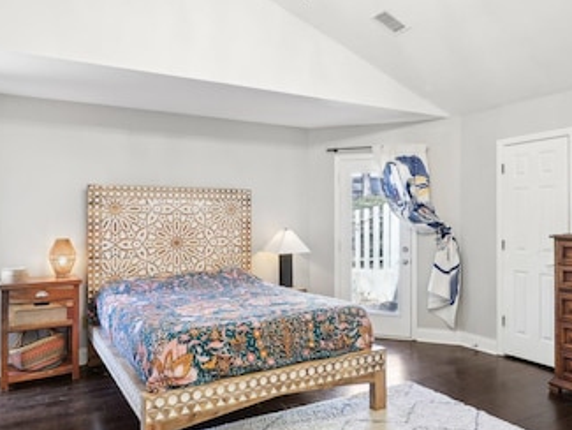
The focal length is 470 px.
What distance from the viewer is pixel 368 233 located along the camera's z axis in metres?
5.72

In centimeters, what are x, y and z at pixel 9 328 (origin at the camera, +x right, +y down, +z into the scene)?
(-229, 95, 389)

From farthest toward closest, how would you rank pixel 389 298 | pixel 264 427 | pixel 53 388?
1. pixel 389 298
2. pixel 53 388
3. pixel 264 427

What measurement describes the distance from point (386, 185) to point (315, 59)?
171cm

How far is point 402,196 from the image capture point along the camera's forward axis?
17.3 feet

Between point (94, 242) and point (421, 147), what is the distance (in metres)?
3.60

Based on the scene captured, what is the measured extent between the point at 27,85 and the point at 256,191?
2.56 metres

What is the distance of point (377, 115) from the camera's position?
203 inches

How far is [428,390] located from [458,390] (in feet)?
0.81

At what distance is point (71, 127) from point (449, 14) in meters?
3.55

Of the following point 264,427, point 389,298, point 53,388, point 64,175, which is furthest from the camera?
point 389,298

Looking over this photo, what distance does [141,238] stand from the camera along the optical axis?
4789mm

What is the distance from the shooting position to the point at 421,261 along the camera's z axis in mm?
5437

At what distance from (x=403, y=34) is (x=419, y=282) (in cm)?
271

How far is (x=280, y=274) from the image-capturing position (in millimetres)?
5398

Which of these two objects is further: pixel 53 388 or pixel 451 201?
pixel 451 201

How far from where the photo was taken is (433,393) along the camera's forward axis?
3688 millimetres

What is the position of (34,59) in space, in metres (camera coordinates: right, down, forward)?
(-1.73, -1.07, 3.30)

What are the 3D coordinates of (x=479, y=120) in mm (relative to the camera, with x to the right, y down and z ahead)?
(2044, -985, 5043)

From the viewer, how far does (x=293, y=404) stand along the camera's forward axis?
11.5ft

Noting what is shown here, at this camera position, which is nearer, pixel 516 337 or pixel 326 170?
pixel 516 337

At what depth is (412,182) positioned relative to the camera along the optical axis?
526 centimetres
